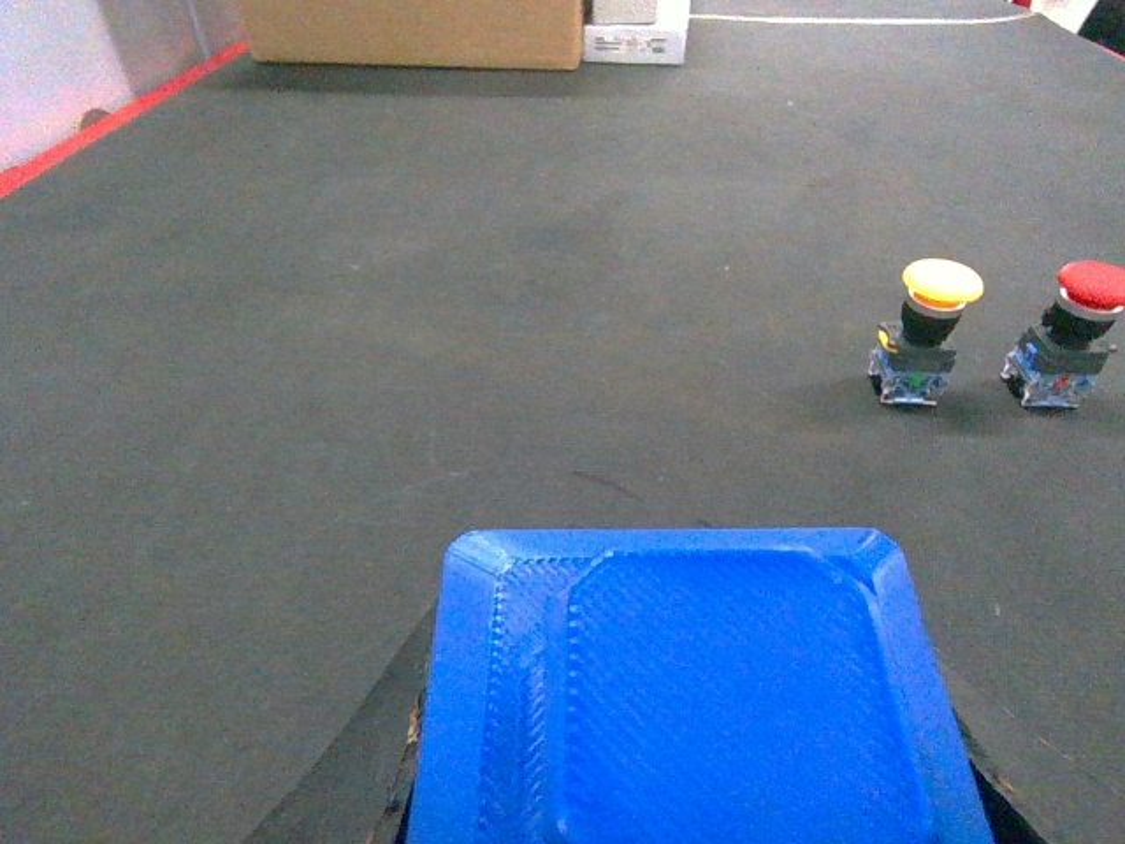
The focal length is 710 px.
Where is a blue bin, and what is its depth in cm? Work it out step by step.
Pixel: (712, 686)
Edge pixels: (429, 686), (943, 686)
Apparent size = 943 - 429 = 514 px
Physical size ~ 4.8 cm
Depth = focal length * physical size / apparent size = 710 * 4.8 / 514 = 6.6 cm
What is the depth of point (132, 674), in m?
0.289
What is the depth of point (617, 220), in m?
0.612
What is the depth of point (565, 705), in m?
0.062
